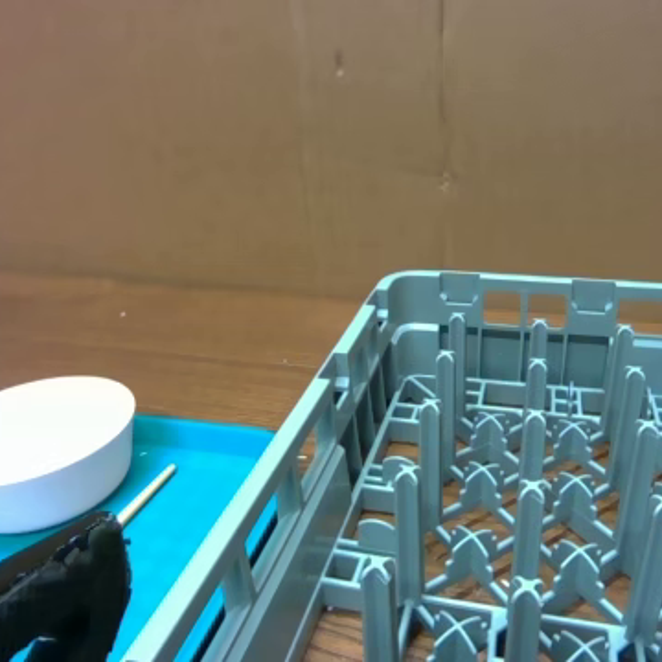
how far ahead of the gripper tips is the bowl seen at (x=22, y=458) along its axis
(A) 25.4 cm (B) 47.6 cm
(A) 25.4 cm

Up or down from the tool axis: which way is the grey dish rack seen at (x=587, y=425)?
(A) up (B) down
(B) down

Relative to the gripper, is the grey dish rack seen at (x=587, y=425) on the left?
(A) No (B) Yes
(A) No

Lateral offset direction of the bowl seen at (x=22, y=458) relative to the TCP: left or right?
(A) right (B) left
(B) left

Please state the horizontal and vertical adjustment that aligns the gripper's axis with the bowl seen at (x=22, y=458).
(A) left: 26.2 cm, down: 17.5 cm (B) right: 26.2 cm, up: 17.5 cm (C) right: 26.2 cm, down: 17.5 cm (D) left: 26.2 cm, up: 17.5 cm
(A) left: 26.2 cm, down: 17.5 cm

